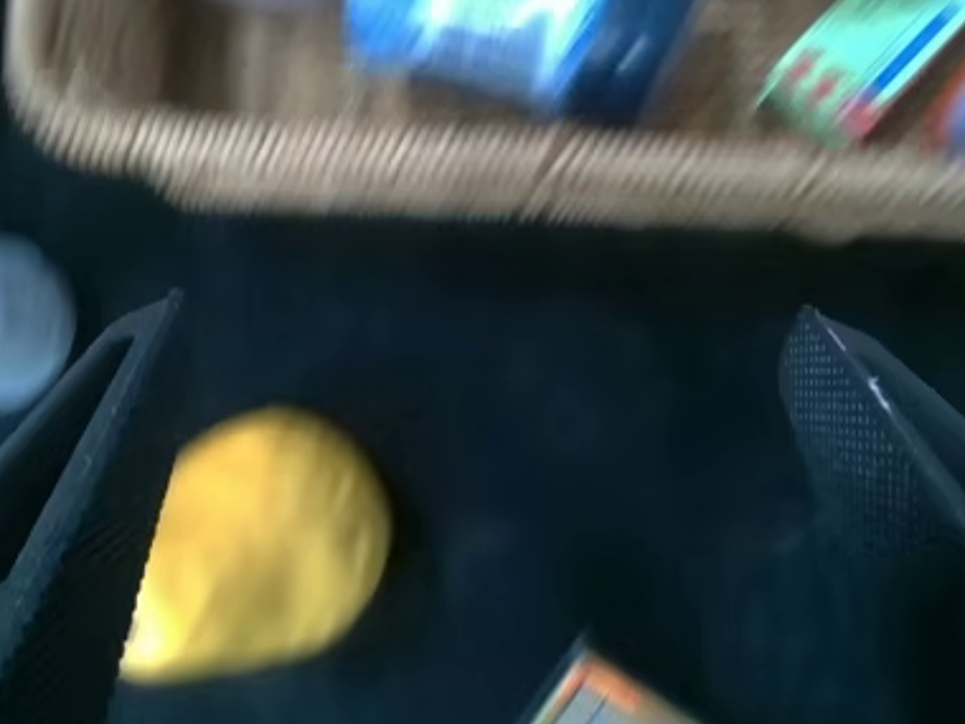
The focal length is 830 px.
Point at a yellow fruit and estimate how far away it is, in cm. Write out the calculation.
Location: (270, 544)
Edges: (238, 671), (304, 415)
Size in pixels = √((304 - 238)² + (671 - 415)²) = 264 px
Actual size ≈ 6.9 cm
Depth = focal length × actual size / size in pixels = 830 × 6.9 / 264 = 21.7 cm
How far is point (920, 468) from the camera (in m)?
0.09
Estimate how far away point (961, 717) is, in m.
0.08
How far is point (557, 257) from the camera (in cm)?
24.5
